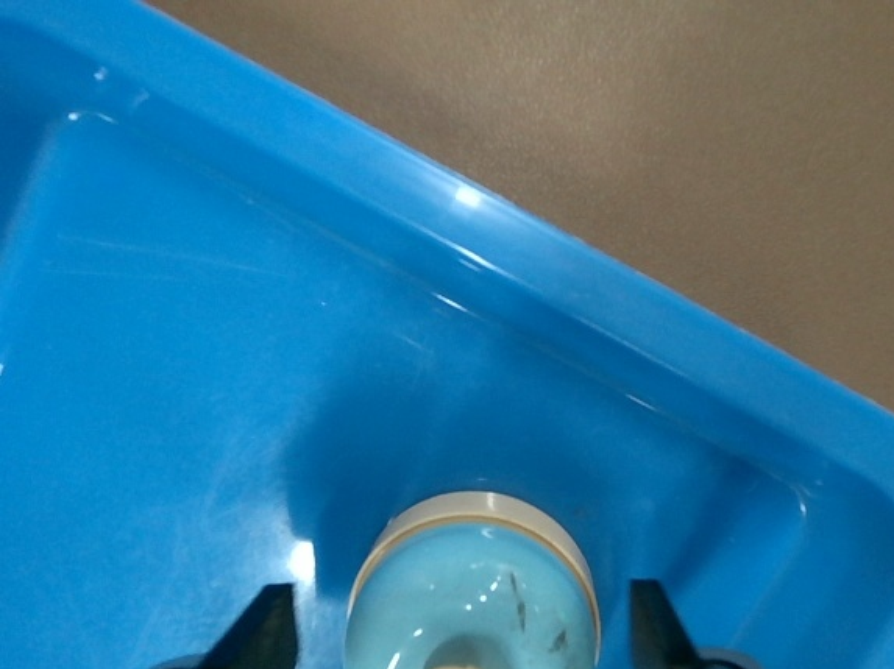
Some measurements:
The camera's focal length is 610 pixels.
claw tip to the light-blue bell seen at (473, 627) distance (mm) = 36
